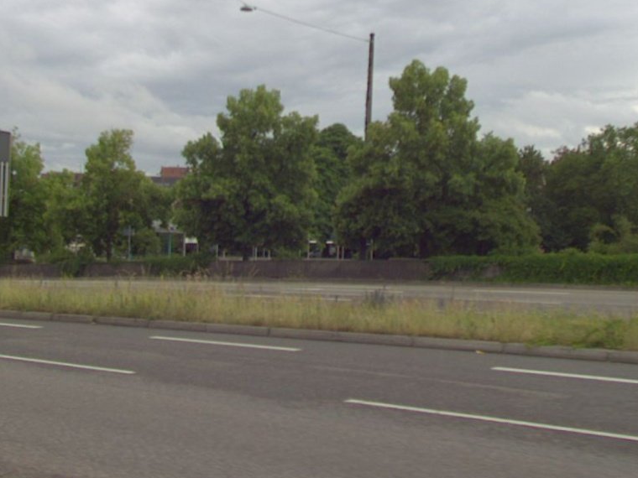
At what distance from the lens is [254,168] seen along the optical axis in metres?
41.9

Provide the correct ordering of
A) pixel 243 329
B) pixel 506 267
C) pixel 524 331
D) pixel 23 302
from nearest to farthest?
pixel 524 331, pixel 243 329, pixel 23 302, pixel 506 267

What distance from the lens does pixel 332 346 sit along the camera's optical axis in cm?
1412

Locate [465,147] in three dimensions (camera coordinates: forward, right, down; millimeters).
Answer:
(36352, 6260, -3841)

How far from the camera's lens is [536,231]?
35.9 metres

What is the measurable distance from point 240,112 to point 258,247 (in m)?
6.72

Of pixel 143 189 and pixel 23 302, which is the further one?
pixel 143 189

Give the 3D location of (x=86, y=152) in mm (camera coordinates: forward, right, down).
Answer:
(49085, -13825, -5039)

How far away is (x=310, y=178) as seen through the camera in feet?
139

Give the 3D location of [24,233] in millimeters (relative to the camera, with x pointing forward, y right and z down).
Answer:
(53039, -19006, -367)

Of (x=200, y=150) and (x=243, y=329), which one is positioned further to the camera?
(x=200, y=150)

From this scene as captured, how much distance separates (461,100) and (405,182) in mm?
5643

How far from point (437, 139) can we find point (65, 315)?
21.3 meters

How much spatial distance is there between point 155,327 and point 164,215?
1352 inches

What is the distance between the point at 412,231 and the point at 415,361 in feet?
80.3

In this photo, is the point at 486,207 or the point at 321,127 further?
the point at 321,127

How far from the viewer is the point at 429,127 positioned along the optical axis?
122 ft

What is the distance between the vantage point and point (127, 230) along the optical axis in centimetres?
4783

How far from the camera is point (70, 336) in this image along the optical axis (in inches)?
581

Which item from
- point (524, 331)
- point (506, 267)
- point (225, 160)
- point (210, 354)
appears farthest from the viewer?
point (225, 160)

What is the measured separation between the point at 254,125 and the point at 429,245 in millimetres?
11594

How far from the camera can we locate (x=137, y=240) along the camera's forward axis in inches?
1880

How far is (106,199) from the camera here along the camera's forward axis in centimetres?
4753
